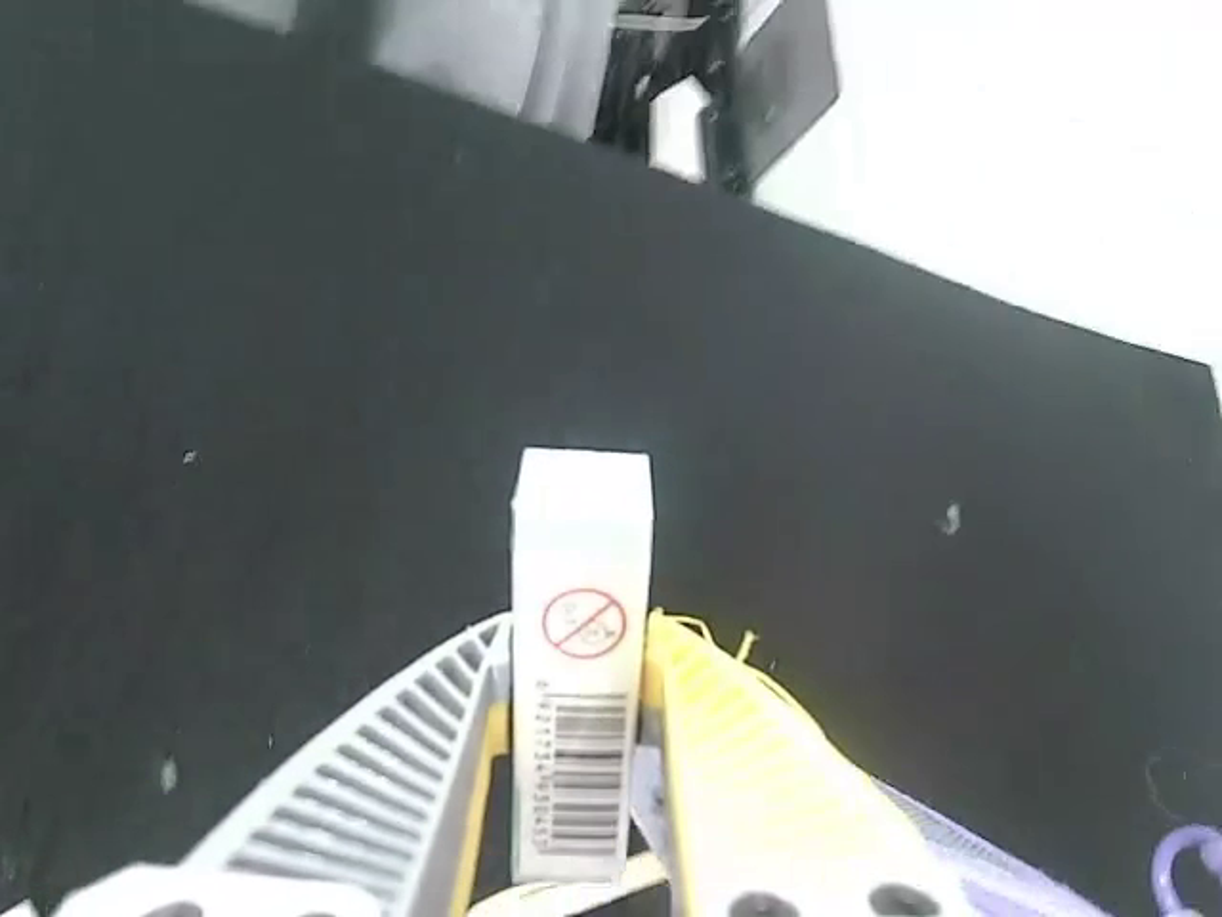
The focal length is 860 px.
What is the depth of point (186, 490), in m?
0.352
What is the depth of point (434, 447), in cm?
40.3
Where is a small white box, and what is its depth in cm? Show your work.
Position in the image: (592, 663)
Edges: (512, 665), (640, 665)
Apparent span = 640 − 512 = 128 px
Physical span ≈ 1.7 cm
Depth = focal length × physical span / apparent span = 860 × 1.7 / 128 = 11.4 cm
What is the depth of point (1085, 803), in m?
0.443
